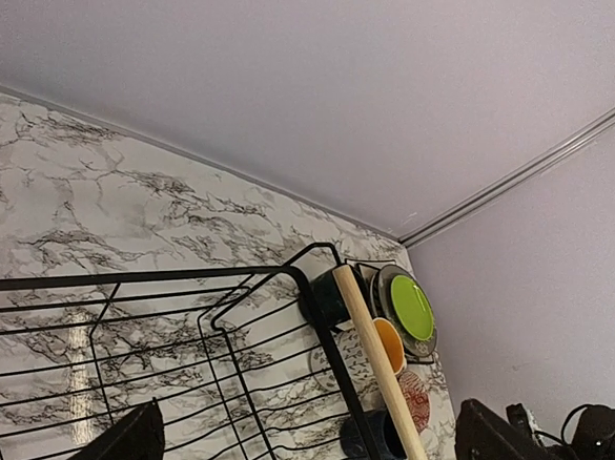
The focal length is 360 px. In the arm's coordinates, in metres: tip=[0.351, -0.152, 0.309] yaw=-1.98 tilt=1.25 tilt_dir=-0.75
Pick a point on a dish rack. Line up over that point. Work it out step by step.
Dish rack: pixel (65, 353)
Where the gripper would land: (90, 440)
Gap right in the image ≈ -0.044 m
Gap up in the image ≈ 0.079 m
Image right, in the arm's axes = (cos(yaw), sin(yaw)) = (cos(-1.98), sin(-1.98)) = (-0.398, -0.917)
Image up, in the arm's axes = (-sin(yaw), cos(yaw)) = (0.917, -0.398)
Move = gap right × image right + gap up × image up = -0.044 × (-0.398, -0.917) + 0.079 × (0.917, -0.398) = (0.090, 0.009) m
Goal = tip + move = (0.351, -0.152) + (0.090, 0.009) = (0.441, -0.143) m
Length of the move = √(0.090² + 0.009²) = 0.090 m
Lined up already (within 0.02 m)? 0.090 ≥ 0.02, so no
